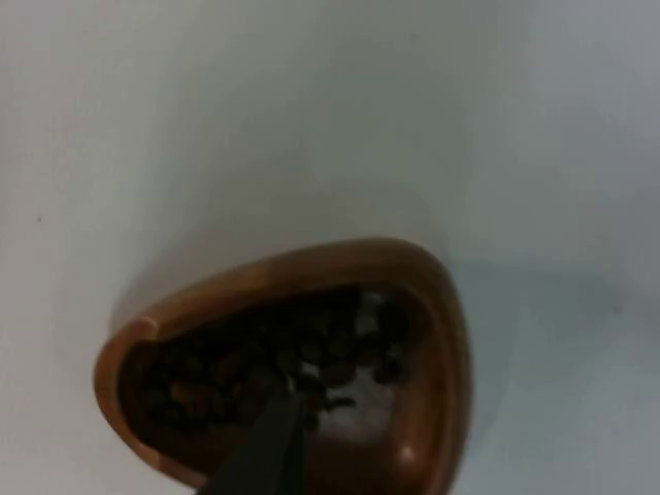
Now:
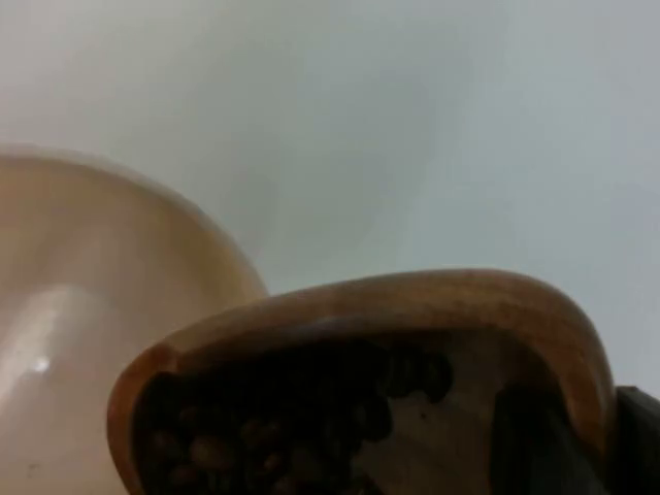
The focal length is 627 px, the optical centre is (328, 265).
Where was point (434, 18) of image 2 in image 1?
out of view
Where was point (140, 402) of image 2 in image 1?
moved
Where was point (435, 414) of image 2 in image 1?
moved
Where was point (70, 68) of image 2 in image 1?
out of view
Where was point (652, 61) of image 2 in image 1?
out of view
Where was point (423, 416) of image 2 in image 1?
moved
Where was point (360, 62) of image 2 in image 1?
out of view
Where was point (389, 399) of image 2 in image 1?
moved
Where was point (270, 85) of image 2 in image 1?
out of view
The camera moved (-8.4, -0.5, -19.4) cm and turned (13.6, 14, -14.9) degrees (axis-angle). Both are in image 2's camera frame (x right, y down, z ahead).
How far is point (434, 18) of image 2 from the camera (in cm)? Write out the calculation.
In image 1: out of view, so can't triangulate
Estimated depth ≈ 37.8 cm
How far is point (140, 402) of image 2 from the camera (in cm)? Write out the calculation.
In image 1: it moved, so can't triangulate
Estimated depth ≈ 12.4 cm
